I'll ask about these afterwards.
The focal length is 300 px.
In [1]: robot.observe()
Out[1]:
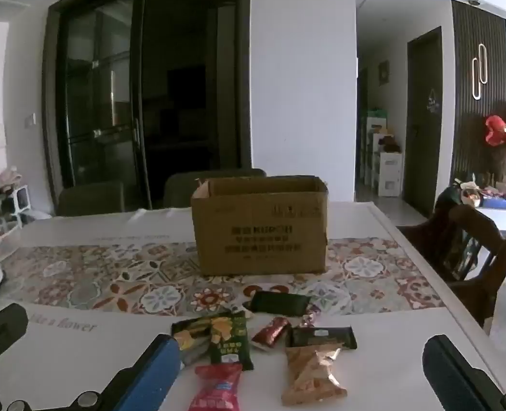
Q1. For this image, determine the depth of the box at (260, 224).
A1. 0.497 m

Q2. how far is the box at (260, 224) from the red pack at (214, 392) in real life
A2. 0.290 m

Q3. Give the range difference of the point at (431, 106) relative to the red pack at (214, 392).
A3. 2.404 m

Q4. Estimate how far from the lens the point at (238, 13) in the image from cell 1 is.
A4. 1.493 m

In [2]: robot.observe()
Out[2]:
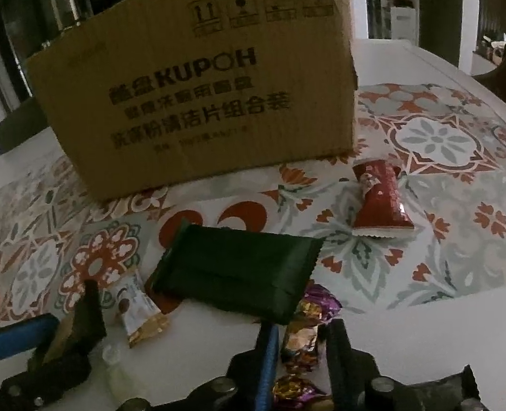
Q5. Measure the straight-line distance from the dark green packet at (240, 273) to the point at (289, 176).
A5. 0.091 m

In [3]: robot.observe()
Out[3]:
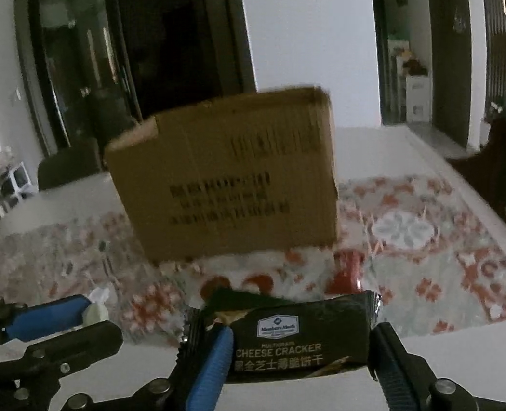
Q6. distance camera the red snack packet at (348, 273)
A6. 0.242 m

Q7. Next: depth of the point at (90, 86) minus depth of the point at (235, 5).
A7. 0.416 m

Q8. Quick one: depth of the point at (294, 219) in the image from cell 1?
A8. 0.489 m

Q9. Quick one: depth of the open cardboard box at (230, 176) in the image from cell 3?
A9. 0.280 m

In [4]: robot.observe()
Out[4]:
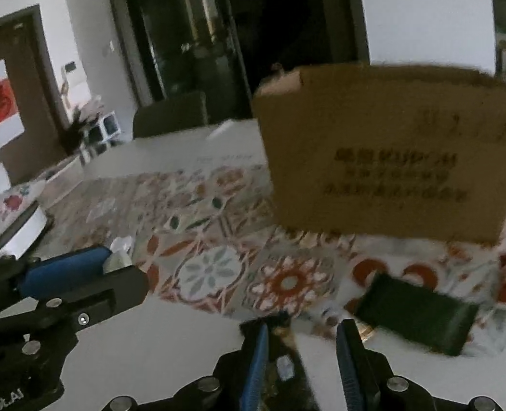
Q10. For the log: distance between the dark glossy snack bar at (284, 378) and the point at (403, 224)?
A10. 0.178 m

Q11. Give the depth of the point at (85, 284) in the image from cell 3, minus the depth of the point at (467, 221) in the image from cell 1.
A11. -0.272 m

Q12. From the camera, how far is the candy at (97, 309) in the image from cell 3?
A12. 0.144 m

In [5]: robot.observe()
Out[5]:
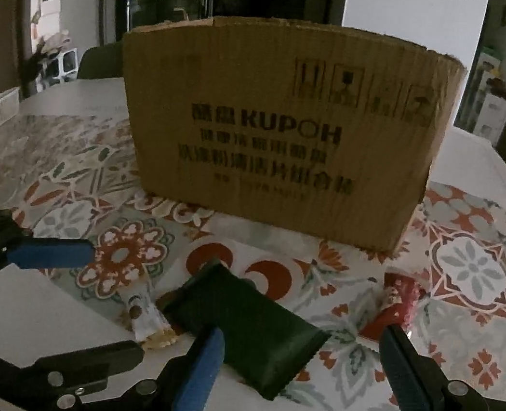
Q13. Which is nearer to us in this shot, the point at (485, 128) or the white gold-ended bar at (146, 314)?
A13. The white gold-ended bar at (146, 314)

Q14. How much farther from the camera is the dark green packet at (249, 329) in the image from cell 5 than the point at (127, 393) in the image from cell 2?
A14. 0.043 m

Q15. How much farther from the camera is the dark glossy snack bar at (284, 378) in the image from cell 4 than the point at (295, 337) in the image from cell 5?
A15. 0.023 m

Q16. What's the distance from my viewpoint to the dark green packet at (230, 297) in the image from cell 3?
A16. 0.260 m

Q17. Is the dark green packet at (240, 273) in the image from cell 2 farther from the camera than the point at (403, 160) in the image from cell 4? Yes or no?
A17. No

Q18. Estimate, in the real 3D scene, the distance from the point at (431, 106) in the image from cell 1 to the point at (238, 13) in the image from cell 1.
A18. 2.304 m

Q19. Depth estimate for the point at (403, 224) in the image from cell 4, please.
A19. 0.254 m

